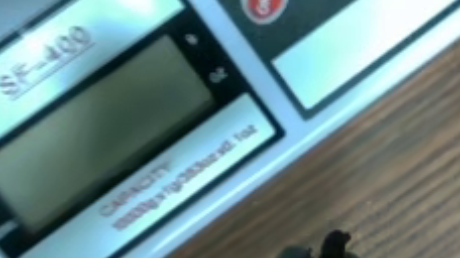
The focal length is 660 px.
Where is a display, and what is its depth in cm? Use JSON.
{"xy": [89, 142], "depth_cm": 14.8}
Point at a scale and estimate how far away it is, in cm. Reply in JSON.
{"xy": [89, 65], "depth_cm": 14.7}
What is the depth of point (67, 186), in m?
0.148
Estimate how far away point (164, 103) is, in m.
0.151
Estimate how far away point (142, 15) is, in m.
0.149
